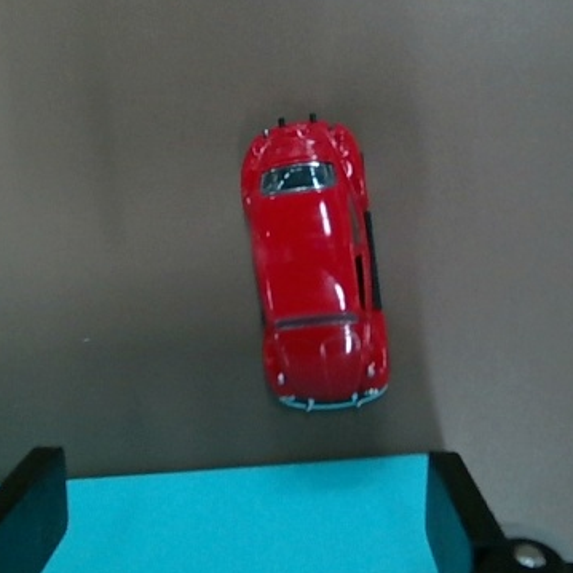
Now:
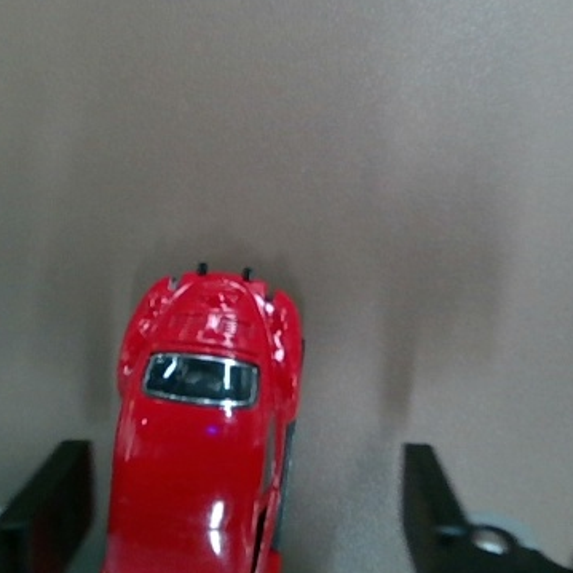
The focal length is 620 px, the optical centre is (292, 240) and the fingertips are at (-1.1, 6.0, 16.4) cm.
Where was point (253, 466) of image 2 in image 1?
[343, 225]
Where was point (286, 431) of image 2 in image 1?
[364, 215]
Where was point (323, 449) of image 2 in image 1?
[395, 226]
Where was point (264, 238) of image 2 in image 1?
[318, 91]
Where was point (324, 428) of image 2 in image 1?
[393, 210]
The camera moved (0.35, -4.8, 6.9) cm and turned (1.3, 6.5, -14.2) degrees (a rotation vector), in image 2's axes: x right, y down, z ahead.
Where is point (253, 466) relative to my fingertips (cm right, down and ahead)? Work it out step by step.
Same point in image 1: (343, 225)
Lens distortion: small
Corrected for the turn = (343, 225) rotated by (-1.3, -6.5, 14.2) degrees = (274, 243)
Disparity in y = 243 − 466 = -223 px
Pixels from centre = 243 − 240 = 3 px
Depth = (focal length × move down − pixels from centre × move ahead) ÷ disparity = (620 × (-4.8) − 3 × 6.9) ÷ (-223) = (-2976 − 20.7) ÷ (-223) = -2996.7 ÷ (-223) = 13.4 cm
Right of the camera = (x − centre x) × depth ÷ focal length = (253 − 292) × 13.4 ÷ 620 = -0.8 cm
Down from the camera = (y − centre y) × depth ÷ focal length = (466 − 240) × 13.4 ÷ 620 = 4.9 cm
From the fingertips = (right, down, depth) − fingertips = (-0.8, 4.9, 13.4) − (-1.1, 6.0, 16.4) = (0.3, -1.1, -3.0) cm
Between the fingers? maybe
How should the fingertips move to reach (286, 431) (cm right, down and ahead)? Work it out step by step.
Same point in image 1: (364, 215)
Lens distortion: small
Corrected for the turn = (364, 215) rotated by (-1.3, -6.5, 14.2) degrees = (296, 239)
Disparity in y = 239 − 431 = -192 px
Pixels from centre = 239 − 240 = -1 px
Depth = (focal length × move down − pixels from centre × move ahead) ÷ disparity = (620 × (-4.8) − (-1) × 6.9) ÷ (-192) = (-2976 − (-6.9)) ÷ (-192) = -2969.1 ÷ (-192) = 15.5 cm
Right of the camera = (x − centre x) × depth ÷ focal length = (286 − 292) × 15.5 ÷ 620 = -0.1 cm
Down from the camera = (y − centre y) × depth ÷ focal length = (431 − 240) × 15.5 ÷ 620 = 4.8 cm
From the fingertips = (right, down, depth) − fingertips = (-0.1, 4.8, 15.5) − (-1.1, 6.0, 16.4) = (1.0, -1.2, -0.9) cm
Between the fingers? maybe
